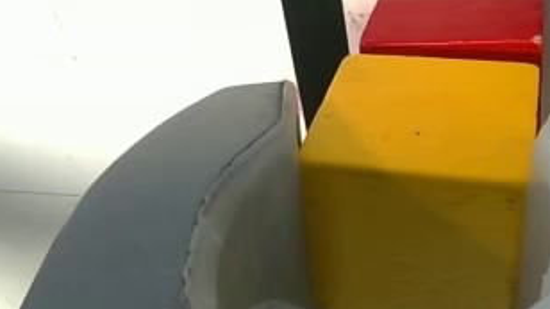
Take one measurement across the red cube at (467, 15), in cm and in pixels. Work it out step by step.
Real span ≈ 4.0 cm
Endpoints: (373, 13), (542, 18)
Apparent span = sqrt((542 - 373)^2 + (18 - 13)^2) = 169 px
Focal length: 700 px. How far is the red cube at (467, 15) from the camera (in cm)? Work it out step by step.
Distance = focal length * real span / apparent span = 700 * 4.0 / 169 = 16.6 cm
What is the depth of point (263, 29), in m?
0.210
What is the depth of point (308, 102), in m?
0.222
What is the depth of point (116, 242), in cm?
8.7
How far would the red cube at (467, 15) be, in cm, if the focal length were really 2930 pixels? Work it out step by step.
Distance = focal length * real span / apparent span = 2930 * 4.0 / 169 = 69.3 cm
